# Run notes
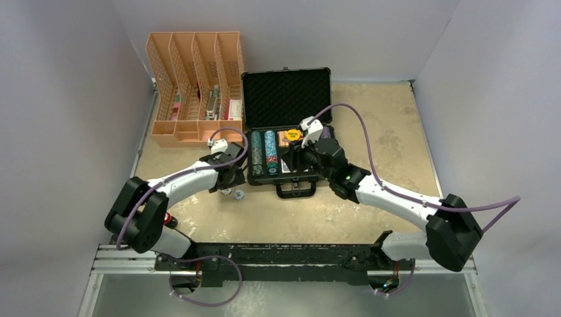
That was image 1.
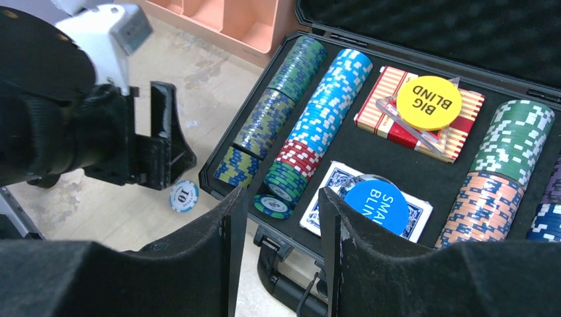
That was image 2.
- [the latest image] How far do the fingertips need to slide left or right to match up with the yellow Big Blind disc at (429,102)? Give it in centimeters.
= right by 12.0
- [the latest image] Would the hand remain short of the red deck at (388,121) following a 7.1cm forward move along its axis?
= yes
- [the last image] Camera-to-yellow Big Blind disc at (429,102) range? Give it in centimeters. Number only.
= 23.5
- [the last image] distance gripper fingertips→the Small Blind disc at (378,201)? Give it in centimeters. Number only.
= 10.5
